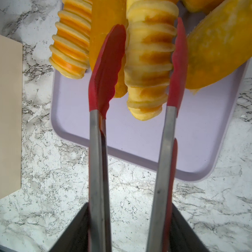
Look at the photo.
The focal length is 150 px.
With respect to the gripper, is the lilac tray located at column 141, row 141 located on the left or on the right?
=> right
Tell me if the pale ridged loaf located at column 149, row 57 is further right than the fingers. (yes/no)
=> yes
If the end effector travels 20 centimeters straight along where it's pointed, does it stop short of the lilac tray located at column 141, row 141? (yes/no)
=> no
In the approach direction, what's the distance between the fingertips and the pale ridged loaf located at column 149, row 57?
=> approx. 98 millimeters
